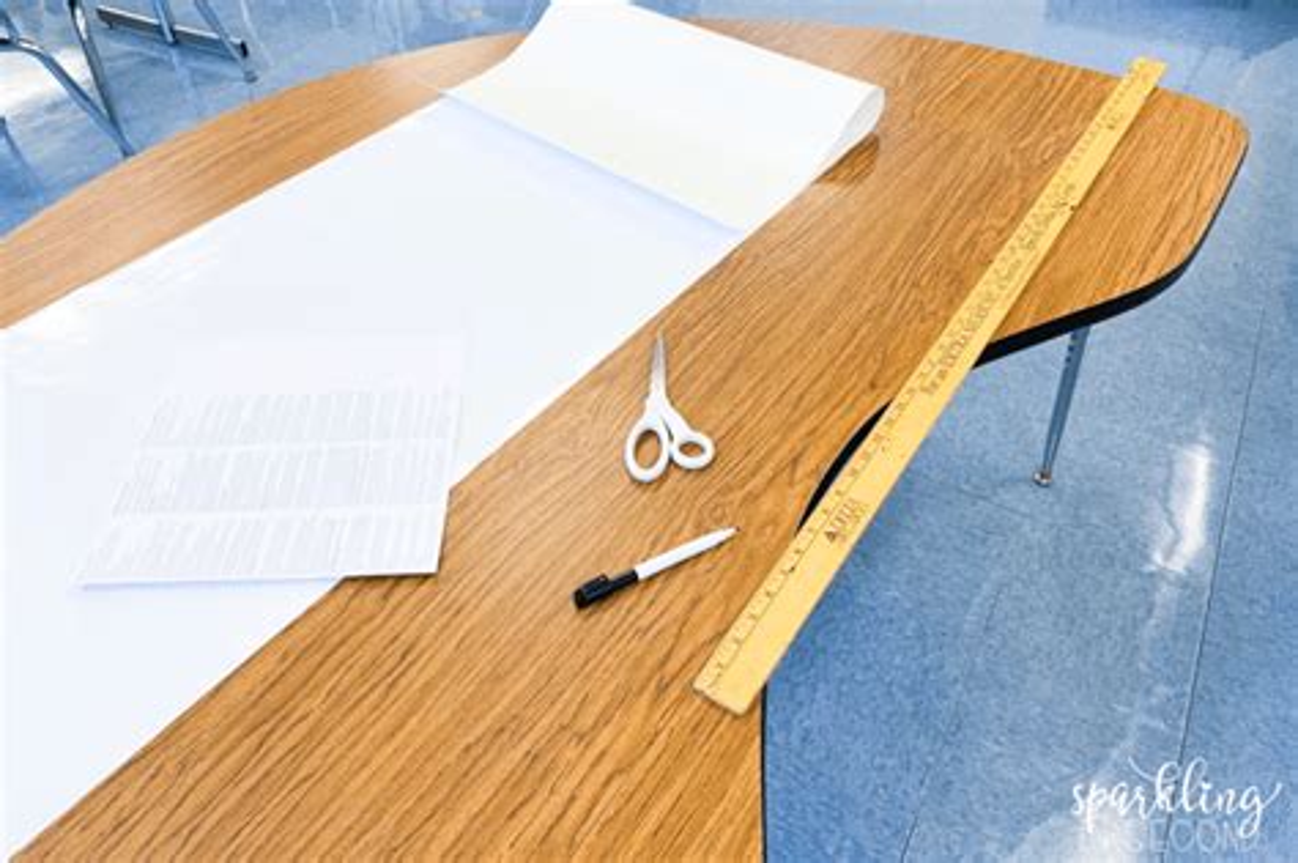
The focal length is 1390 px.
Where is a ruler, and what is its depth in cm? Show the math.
Position in the image: (913, 415)
Endpoints: (716, 699), (1154, 64)
Size in pixels = sqrt((1154 - 716)^2 + (699 - 64)^2) = 771 px
True size ≈ 66.2 cm
Depth = focal length * true size / size in pixels = 1390 * 66.2 / 771 = 119.3 cm
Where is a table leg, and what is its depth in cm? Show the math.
Position in the image: (1063, 404)
Endpoints: (1041, 486), (1083, 327)
Size in pixels = sqrt((1083 - 1041)^2 + (486 - 327)^2) = 164 px
True size ≈ 22.7 cm
Depth = focal length * true size / size in pixels = 1390 * 22.7 / 164 = 192.4 cm
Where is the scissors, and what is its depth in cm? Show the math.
Position in the image: (666, 428)
Endpoints: (658, 338), (661, 475)
Size in pixels = sqrt((661 - 658)^2 + (475 - 338)^2) = 137 px
True size ≈ 11.8 cm
Depth = focal length * true size / size in pixels = 1390 * 11.8 / 137 = 119.7 cm
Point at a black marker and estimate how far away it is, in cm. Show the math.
Position in the image: (647, 568)
Endpoints: (573, 601), (737, 530)
Size in pixels = sqrt((737 - 573)^2 + (601 - 530)^2) = 179 px
True size ≈ 13.9 cm
Depth = focal length * true size / size in pixels = 1390 * 13.9 / 179 = 107.9 cm
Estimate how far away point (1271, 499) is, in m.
2.14
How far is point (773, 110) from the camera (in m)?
1.50
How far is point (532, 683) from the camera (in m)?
1.03
